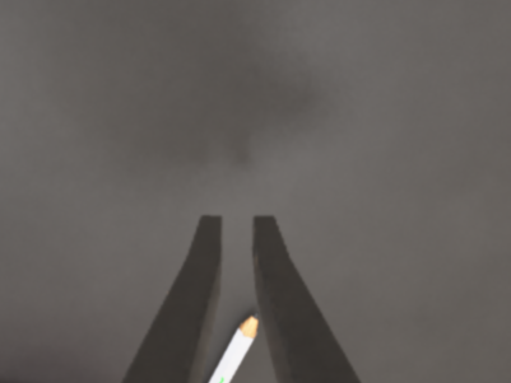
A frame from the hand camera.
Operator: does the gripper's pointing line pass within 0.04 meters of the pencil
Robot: No.
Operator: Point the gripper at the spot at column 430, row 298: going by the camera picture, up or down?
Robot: Down.
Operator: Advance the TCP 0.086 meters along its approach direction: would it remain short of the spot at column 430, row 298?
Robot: No.
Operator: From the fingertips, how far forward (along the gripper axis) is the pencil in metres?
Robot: Around 0.043 meters to go.
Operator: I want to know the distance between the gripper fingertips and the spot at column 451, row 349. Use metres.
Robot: Roughly 0.176 meters.
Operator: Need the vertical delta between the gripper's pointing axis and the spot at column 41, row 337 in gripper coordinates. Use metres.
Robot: Should be 0.090 meters down.
